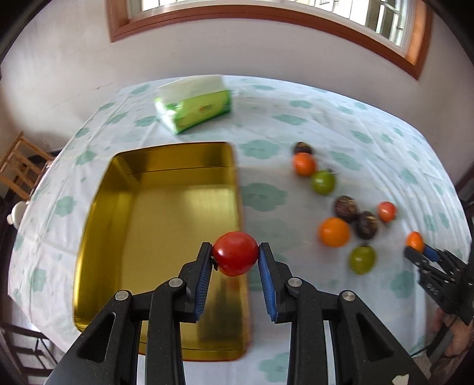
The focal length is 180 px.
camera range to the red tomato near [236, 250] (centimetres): 11
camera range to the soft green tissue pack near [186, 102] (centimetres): 28
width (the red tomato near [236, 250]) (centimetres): 3
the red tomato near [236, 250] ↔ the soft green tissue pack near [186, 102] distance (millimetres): 281
